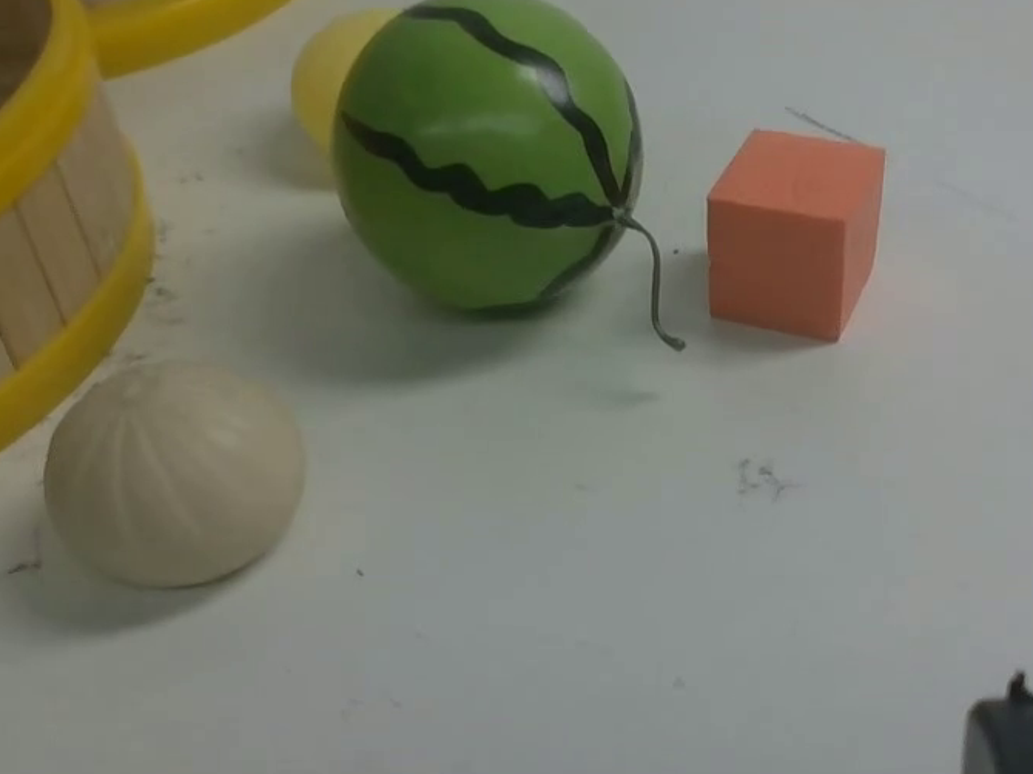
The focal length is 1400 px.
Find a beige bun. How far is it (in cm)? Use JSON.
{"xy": [176, 471], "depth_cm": 28.1}
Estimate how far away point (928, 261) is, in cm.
35.9
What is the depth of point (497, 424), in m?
0.33
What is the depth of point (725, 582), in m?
0.29
